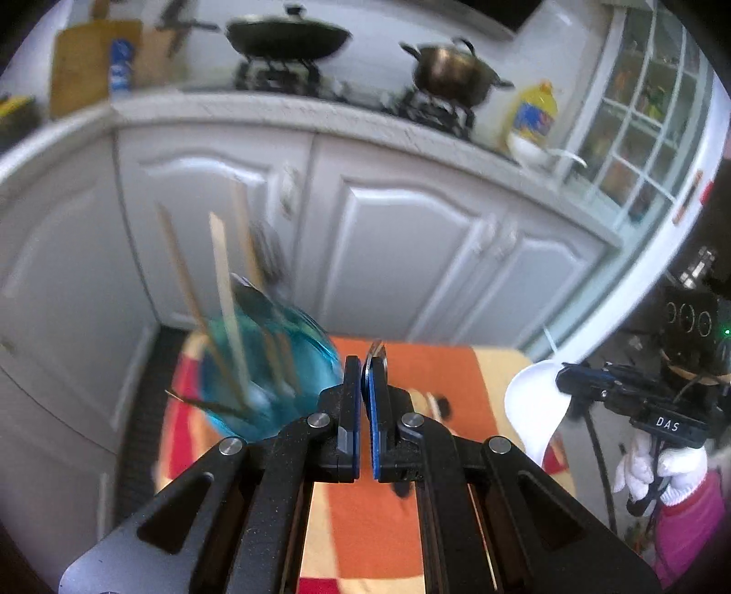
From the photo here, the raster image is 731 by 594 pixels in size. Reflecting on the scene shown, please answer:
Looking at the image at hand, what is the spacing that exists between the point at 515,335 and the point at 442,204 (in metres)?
0.662

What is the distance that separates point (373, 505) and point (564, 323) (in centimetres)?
98.6

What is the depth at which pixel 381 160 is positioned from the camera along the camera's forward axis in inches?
18.65

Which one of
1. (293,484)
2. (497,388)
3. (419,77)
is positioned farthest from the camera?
(419,77)

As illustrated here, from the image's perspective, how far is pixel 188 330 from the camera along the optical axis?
814 mm

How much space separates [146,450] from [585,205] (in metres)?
1.454

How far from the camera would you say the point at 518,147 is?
62.8 cm

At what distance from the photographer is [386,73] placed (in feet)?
2.465

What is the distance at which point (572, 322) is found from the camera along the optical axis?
2.722 ft

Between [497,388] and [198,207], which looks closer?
[497,388]

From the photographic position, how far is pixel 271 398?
0.232 metres

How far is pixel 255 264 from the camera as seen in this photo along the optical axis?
0.214 metres

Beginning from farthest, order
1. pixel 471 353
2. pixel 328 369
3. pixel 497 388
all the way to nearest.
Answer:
pixel 471 353 → pixel 497 388 → pixel 328 369

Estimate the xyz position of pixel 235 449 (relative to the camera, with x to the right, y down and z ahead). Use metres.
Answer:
(-0.041, 0.048, 0.075)

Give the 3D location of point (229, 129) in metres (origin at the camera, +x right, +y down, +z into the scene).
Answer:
(-0.236, -0.304, 0.396)

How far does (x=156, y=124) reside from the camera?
34.9 cm

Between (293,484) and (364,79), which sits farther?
(364,79)

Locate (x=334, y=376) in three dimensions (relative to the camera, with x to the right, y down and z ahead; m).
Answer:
(-0.024, 0.066, 0.235)

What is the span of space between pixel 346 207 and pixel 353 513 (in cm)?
51.8

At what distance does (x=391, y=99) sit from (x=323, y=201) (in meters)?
0.264

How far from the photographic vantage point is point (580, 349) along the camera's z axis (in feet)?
2.438

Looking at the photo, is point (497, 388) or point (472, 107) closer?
point (497, 388)

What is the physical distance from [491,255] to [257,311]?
0.616m
